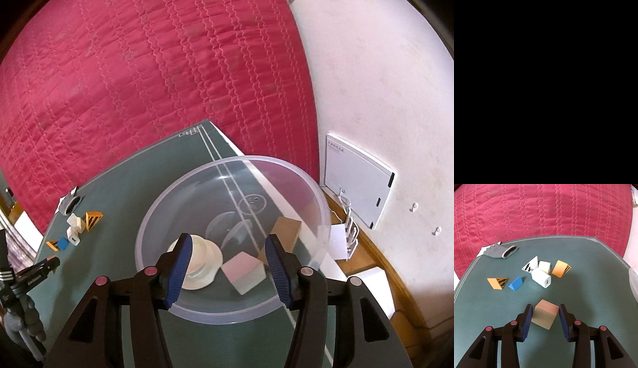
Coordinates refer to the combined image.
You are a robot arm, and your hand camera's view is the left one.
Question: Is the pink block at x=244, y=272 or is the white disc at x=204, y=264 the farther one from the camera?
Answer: Seen from the camera, of the pink block at x=244, y=272 and the white disc at x=204, y=264 the further one is the white disc.

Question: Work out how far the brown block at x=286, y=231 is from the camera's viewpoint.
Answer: The scene depth at the brown block at x=286, y=231 is 6.8 inches.

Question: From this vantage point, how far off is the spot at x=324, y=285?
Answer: By my estimate, the spot at x=324, y=285 is 2.4 inches from the camera.

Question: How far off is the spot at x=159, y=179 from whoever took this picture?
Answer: Along the camera's viewing axis, the spot at x=159, y=179 is 14.5 inches out.

